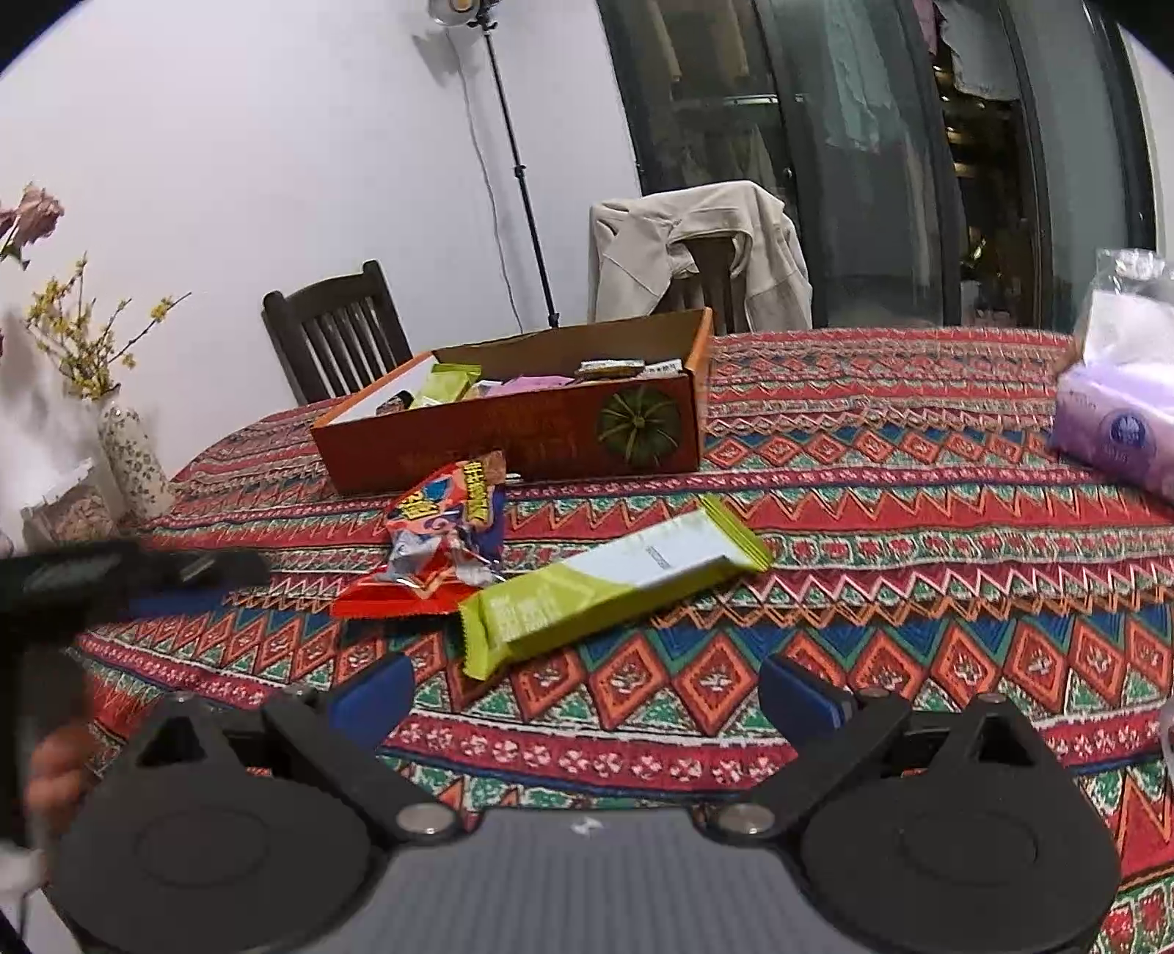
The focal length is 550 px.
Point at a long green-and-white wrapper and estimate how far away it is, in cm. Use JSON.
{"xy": [532, 614], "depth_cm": 24.0}
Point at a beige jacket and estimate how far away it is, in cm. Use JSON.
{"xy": [637, 236], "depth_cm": 118.6}
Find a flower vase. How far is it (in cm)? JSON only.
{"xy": [140, 478], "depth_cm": 54.6}
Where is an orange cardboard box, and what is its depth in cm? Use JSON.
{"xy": [637, 425], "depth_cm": 35.4}
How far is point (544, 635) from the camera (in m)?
0.236
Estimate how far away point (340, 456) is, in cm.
43.5
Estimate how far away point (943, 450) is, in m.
0.322
